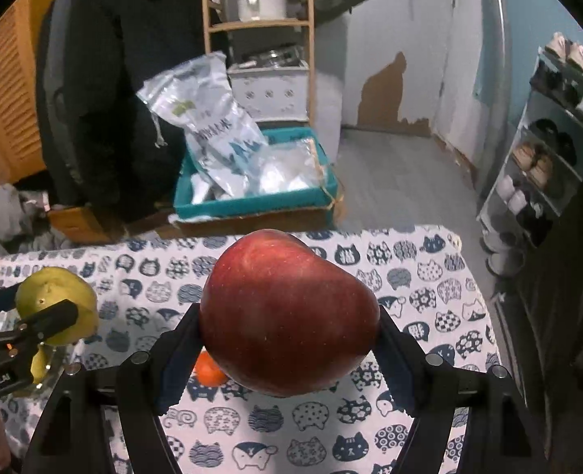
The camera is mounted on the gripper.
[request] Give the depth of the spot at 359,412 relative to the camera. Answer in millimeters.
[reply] 230
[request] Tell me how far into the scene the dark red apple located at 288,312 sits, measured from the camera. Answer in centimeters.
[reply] 8.5
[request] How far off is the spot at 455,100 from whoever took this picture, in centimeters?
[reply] 119.6
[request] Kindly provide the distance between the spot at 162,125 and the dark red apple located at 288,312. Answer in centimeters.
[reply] 55.5
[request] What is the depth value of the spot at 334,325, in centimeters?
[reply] 8.7
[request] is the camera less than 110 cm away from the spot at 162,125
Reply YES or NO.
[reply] YES.
